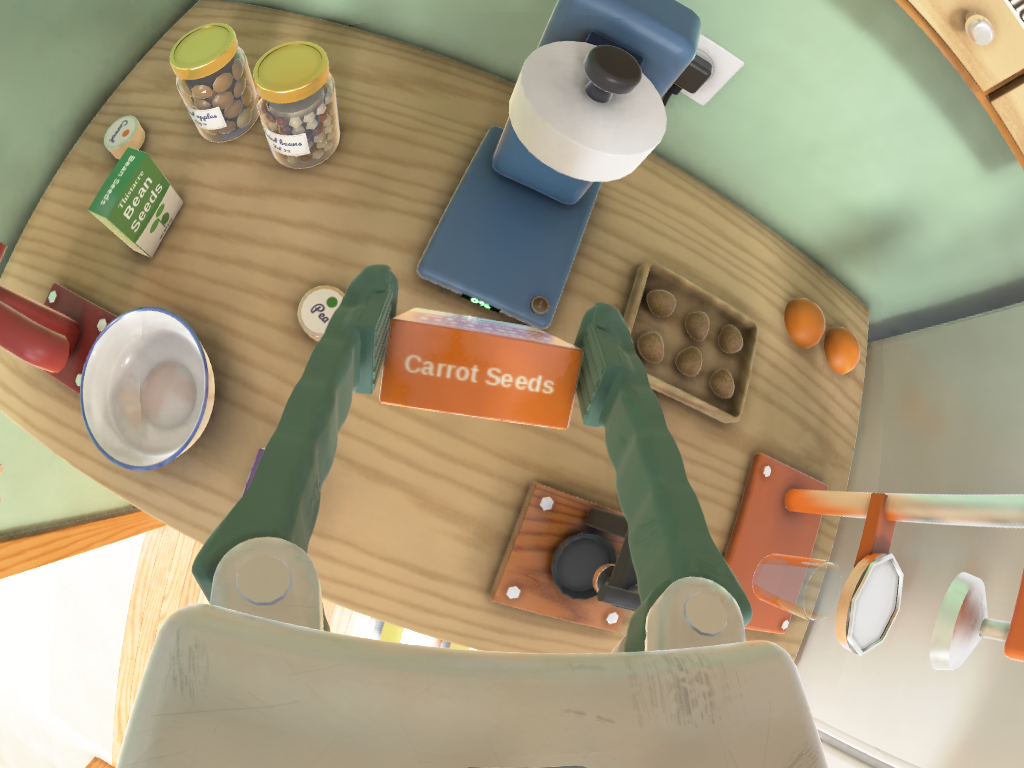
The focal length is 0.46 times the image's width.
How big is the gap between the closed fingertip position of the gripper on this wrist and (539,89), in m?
0.150

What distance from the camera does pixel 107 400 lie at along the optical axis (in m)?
0.327

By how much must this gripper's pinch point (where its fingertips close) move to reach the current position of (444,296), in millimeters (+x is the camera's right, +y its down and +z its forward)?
(-56, -63, 277)

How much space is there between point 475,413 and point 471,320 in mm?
67

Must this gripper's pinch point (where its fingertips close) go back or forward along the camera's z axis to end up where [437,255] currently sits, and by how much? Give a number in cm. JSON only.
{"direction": "forward", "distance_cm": 25.5}

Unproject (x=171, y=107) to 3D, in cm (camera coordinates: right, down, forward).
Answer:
(-41.3, -33.5, 40.0)

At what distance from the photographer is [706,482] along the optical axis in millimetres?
498

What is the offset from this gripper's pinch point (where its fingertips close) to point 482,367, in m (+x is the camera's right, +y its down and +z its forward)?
(-0.001, 0.017, -0.012)

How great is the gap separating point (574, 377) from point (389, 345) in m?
0.066

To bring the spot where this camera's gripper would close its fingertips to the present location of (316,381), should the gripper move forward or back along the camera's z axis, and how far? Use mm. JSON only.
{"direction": "back", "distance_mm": 64}

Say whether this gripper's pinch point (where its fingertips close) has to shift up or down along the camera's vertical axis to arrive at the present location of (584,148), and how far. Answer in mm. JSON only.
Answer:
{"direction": "up", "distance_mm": 102}

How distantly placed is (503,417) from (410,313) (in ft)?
0.211

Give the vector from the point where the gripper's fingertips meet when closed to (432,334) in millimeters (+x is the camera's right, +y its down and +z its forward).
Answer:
(-18, 6, -17)

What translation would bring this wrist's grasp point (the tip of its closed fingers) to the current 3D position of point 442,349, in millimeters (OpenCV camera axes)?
(-14, 11, -15)

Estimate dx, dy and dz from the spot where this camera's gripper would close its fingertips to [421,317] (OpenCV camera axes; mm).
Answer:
(-26, -4, 7)

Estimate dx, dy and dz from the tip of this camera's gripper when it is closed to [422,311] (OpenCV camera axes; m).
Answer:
(-0.034, -0.013, 0.050)

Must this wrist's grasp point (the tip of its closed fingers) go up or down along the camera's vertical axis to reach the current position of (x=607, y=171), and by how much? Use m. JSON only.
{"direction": "up", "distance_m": 0.099}

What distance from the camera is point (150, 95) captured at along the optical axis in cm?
39.3

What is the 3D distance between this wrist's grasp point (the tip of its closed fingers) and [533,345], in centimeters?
2.2

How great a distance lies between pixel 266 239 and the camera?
0.416 meters
